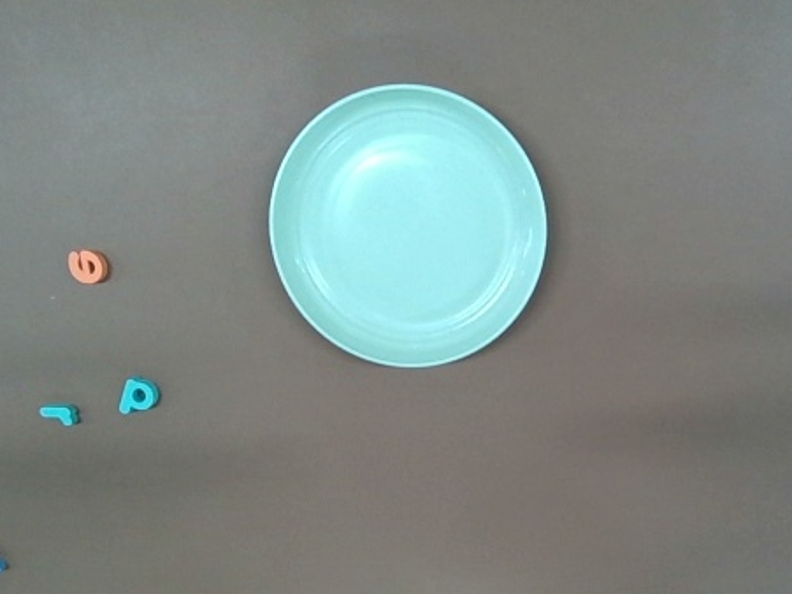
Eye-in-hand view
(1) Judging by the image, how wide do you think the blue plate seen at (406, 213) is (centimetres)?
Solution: Maybe 19.7cm.
